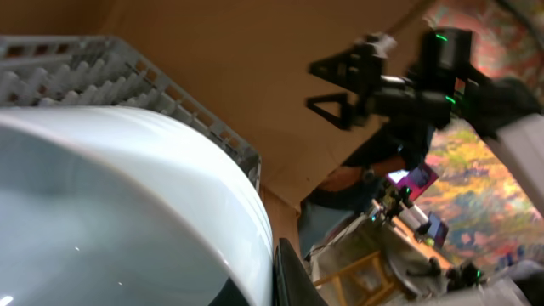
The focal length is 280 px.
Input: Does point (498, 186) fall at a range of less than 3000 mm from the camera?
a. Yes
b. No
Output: a. Yes
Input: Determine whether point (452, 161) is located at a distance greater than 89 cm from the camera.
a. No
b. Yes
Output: b. Yes
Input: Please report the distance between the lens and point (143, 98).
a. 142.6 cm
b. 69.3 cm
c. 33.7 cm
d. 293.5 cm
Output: b. 69.3 cm
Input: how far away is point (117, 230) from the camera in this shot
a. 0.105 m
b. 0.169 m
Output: a. 0.105 m
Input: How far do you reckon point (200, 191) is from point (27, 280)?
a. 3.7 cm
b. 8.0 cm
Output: b. 8.0 cm
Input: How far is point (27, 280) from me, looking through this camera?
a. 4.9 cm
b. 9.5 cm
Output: b. 9.5 cm
